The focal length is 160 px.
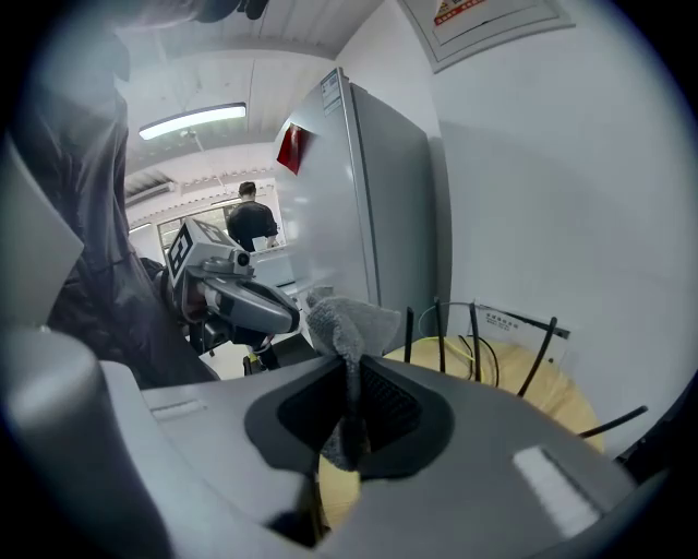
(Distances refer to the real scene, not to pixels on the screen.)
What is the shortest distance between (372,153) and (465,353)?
1.885ft

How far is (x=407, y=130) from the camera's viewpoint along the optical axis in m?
0.470

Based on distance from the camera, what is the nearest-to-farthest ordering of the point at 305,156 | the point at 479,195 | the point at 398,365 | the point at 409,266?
1. the point at 398,365
2. the point at 479,195
3. the point at 305,156
4. the point at 409,266

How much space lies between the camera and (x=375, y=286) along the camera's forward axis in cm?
43.7

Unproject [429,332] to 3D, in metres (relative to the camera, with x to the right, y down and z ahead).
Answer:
(0.421, 0.304, 0.812)

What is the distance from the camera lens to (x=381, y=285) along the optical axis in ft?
1.484

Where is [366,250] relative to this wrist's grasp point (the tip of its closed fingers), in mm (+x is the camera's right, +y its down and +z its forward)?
(46, -115, 290)

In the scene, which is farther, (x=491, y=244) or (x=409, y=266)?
(x=409, y=266)

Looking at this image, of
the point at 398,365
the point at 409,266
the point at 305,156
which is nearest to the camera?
the point at 398,365

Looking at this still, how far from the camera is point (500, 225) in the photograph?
0.346 m

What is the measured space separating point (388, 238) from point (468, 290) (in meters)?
0.325

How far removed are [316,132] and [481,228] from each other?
1.779 feet

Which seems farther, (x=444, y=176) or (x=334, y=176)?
(x=444, y=176)

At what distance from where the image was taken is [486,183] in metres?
0.341

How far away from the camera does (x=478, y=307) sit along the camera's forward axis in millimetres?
456

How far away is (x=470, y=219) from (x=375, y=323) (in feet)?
1.644

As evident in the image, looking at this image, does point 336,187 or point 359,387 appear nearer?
point 359,387

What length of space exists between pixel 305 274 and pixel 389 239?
0.399m

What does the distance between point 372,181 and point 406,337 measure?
364 millimetres

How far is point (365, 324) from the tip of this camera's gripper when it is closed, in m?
0.026

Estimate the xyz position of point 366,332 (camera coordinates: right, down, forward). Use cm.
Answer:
(1.1, 3.9, 11.0)

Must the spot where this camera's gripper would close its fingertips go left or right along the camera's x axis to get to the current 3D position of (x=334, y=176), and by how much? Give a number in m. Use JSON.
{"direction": "left", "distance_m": 0.036}

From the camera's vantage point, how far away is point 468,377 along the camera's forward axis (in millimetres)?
306

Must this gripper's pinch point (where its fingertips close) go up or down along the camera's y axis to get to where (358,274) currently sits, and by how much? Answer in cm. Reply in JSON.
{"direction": "up", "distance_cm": 5.7}

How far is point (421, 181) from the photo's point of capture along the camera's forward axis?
56.4cm

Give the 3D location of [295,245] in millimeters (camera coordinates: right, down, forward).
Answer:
(-246, -136, 695)

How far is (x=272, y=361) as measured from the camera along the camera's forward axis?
1.994 feet
